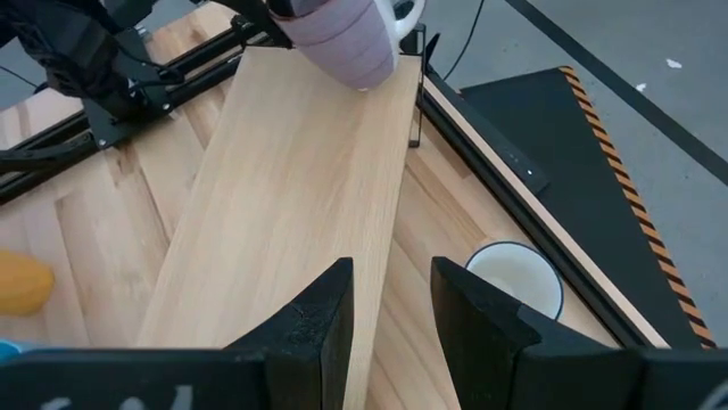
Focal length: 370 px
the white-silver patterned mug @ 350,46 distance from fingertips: 22.9 cm
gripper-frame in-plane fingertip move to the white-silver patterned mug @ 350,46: left 1.8 cm, up 7.2 cm
